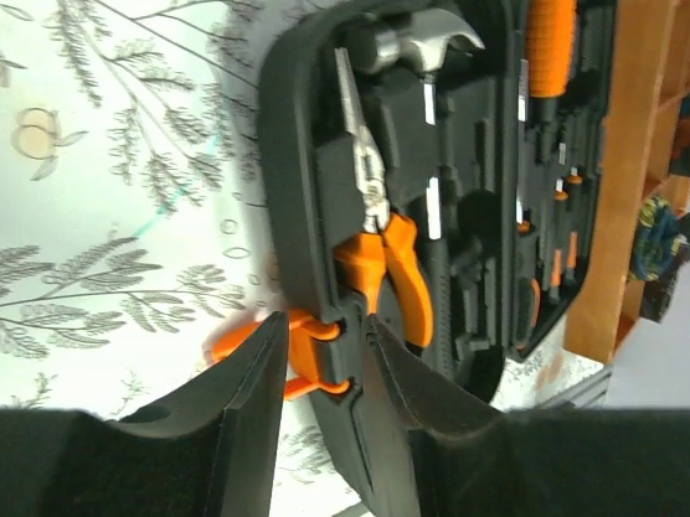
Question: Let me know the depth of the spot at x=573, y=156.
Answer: 0.352 m.

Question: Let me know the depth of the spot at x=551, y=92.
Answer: 0.292 m.

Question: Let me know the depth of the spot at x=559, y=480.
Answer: 0.032 m.

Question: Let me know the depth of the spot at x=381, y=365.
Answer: 0.100 m.

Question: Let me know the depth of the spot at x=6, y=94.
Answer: 0.120 m.

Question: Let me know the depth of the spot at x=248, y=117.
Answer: 0.174 m.

